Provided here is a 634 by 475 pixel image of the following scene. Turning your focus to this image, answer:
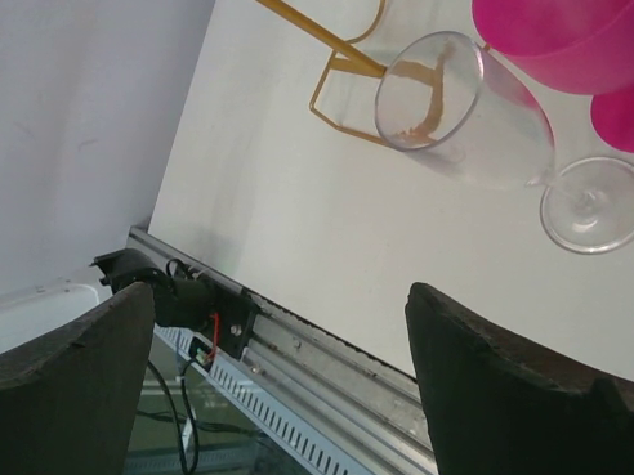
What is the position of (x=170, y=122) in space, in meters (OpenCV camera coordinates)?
(-0.265, -0.207, 0.892)

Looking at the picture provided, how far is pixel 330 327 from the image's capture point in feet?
1.666

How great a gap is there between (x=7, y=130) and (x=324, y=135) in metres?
0.505

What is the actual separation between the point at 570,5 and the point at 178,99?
732 millimetres

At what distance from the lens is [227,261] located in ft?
2.154

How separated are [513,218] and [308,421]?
10.90 inches

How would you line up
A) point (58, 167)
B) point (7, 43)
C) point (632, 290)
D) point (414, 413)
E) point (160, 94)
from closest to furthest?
point (632, 290)
point (414, 413)
point (7, 43)
point (58, 167)
point (160, 94)

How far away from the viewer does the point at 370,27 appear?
54.6 centimetres

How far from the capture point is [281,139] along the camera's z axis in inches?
24.59

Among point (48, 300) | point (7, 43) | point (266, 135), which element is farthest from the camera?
point (7, 43)

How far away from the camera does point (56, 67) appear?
0.751 metres

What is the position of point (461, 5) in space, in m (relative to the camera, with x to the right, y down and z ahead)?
(0.134, -0.215, 0.471)

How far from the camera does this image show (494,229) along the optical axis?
407 millimetres

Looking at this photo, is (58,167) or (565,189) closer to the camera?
(565,189)

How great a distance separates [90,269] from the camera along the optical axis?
0.558m

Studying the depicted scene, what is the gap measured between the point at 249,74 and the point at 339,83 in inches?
7.54

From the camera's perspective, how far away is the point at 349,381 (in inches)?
18.79

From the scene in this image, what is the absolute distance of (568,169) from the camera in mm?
375

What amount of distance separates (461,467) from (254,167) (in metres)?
0.576

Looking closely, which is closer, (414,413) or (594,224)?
(594,224)

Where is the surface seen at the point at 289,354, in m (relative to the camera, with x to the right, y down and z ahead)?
(-0.030, 0.126, 0.544)

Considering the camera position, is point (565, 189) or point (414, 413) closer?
point (565, 189)

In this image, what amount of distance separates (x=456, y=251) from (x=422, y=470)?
17.9 cm
